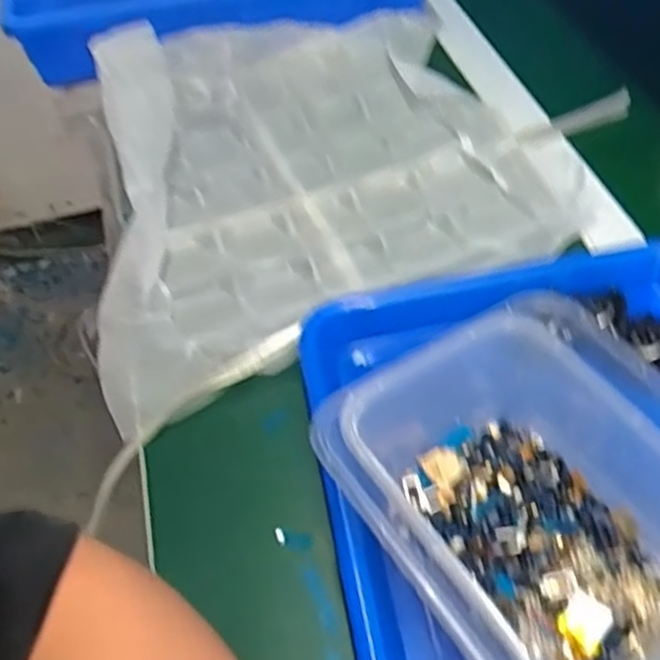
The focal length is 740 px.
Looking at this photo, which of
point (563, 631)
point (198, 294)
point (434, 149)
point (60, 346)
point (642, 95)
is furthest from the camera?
point (60, 346)

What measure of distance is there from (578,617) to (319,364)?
0.203 metres

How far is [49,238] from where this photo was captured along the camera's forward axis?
66.56 inches

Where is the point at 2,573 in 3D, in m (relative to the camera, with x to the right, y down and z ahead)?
(-0.122, 0.091, 0.286)

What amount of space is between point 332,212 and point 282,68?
0.183 metres

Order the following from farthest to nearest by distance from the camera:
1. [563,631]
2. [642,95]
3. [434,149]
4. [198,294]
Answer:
[642,95] → [434,149] → [198,294] → [563,631]

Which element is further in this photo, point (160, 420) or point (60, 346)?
point (60, 346)

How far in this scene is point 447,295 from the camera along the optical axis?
43.9 cm

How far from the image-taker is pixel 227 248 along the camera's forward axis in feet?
1.711

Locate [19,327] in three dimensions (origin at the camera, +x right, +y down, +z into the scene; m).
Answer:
(-0.606, -0.002, 1.540)

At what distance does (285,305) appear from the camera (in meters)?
0.462

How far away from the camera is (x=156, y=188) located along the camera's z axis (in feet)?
1.799

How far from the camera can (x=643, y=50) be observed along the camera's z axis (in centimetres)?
92.3

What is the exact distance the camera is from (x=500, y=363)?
0.365 meters

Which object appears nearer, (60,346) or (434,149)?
(434,149)

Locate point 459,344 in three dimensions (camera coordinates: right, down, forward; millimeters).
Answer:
(61, 7, 346)

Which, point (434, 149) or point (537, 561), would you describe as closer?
point (537, 561)

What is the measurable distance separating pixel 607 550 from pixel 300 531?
0.486 ft

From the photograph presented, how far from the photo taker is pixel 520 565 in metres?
0.322

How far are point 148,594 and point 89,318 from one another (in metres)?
1.299

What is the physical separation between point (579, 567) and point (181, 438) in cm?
22.3

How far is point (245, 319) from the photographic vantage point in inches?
18.22

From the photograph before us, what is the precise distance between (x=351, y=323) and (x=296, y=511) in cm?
12.0
